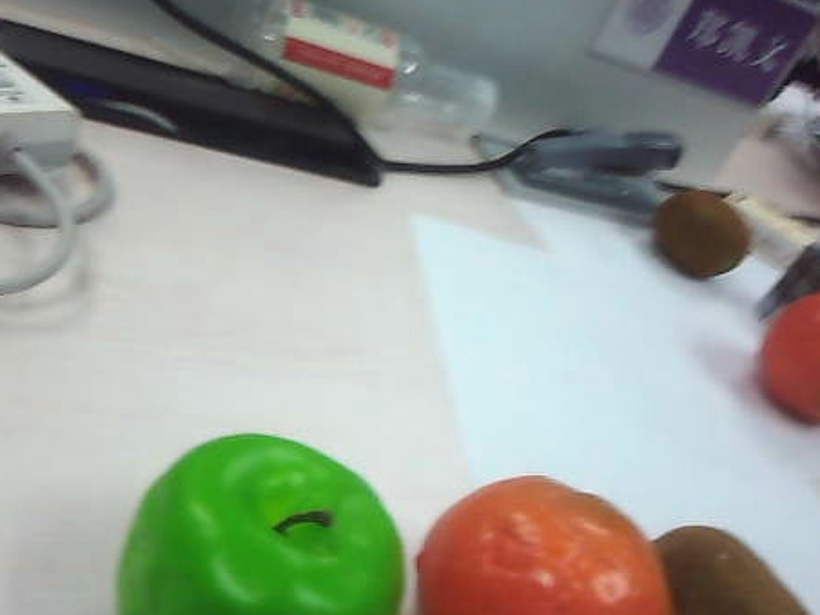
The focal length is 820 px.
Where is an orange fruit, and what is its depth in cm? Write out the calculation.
Position in the image: (545, 608)
Edge pixels: (418, 600), (668, 600)
Span in the image = 668 - 418 = 250 px
Actual span: about 7.4 cm
Depth = focal length * actual span / span in the image = 820 * 7.4 / 250 = 24.3 cm
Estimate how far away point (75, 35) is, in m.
0.57
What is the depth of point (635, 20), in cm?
64.2
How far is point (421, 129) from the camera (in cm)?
64.1
